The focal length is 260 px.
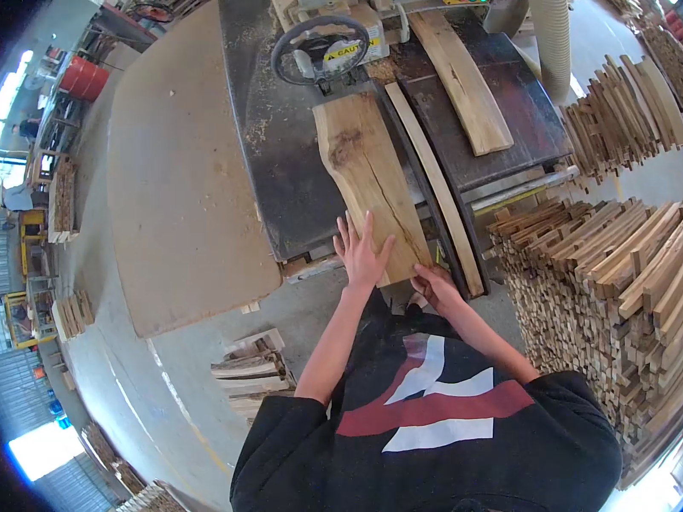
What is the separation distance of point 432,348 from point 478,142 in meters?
0.467

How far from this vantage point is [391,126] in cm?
55.1

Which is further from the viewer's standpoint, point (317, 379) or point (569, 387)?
point (317, 379)

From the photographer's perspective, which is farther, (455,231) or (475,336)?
(455,231)

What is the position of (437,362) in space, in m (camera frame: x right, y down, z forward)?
(0.152, 0.175, 0.380)

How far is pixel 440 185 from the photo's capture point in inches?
20.20

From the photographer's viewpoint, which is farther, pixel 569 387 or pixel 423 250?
pixel 423 250

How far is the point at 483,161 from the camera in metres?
0.551

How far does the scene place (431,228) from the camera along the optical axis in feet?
1.917

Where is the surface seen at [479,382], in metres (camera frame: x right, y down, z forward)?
(0.181, 0.172, 0.286)

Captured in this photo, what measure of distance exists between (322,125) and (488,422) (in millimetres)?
657

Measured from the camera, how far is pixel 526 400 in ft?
0.705

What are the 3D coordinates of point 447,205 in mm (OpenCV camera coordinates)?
(221, -106, 513)

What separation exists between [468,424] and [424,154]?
1.663ft

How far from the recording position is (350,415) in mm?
292

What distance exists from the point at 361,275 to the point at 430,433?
379 mm

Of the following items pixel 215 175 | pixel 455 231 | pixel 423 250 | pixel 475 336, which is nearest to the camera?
pixel 475 336

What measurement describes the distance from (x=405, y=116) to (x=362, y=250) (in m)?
0.321

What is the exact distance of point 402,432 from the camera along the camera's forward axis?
0.740 ft

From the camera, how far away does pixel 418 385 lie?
1.049 ft

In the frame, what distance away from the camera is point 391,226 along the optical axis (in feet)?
1.872

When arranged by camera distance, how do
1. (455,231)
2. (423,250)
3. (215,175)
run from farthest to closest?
(215,175) → (423,250) → (455,231)

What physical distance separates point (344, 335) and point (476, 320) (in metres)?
0.267
